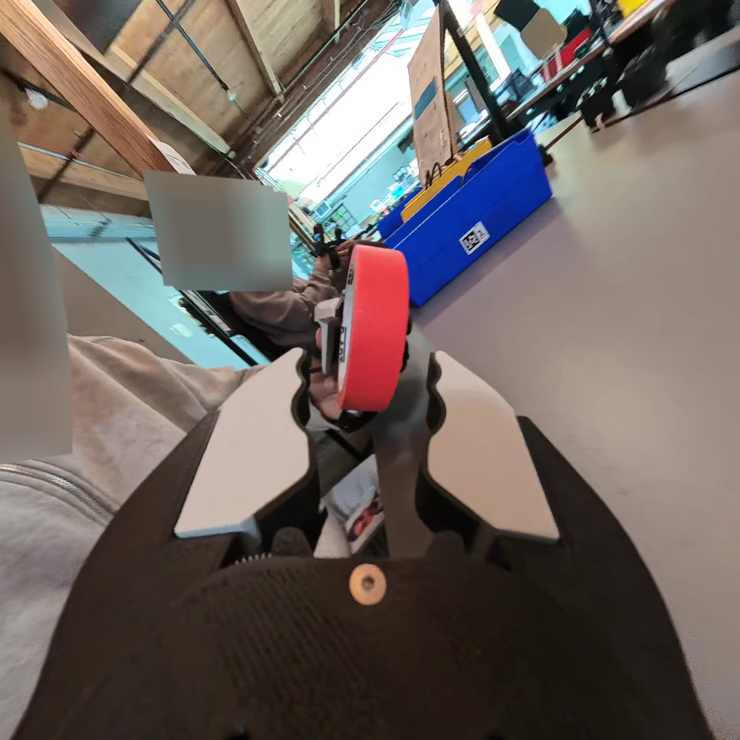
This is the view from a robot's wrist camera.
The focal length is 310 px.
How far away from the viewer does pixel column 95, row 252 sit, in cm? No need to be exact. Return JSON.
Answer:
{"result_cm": 377}
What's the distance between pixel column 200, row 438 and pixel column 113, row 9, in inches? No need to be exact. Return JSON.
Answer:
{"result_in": 106}
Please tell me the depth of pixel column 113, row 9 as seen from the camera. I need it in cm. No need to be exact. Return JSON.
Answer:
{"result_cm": 158}
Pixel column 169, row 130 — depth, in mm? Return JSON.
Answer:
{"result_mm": 4191}
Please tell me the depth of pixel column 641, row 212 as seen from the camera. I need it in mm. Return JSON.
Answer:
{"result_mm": 290}
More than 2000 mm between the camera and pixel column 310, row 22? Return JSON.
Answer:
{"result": true}
